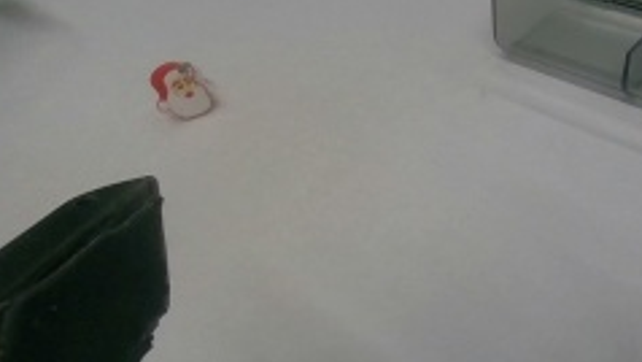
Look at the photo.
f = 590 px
Input: Looking at this photo, would you say the Santa charm located at (182,93) is nearer to the camera than pixel (192,360)? Return a boolean.
Output: False
Input: nearer the camera? pixel (236,82) or pixel (575,71)
Output: pixel (575,71)
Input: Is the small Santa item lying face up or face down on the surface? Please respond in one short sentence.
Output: The small Santa item is lying face up.
Input: Say the depth of pixel (594,166). Measure in cm. No need to be exact. Digits only.
Output: 20
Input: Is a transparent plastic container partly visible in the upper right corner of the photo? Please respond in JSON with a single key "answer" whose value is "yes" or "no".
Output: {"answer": "yes"}
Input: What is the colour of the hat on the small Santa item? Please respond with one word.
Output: Red
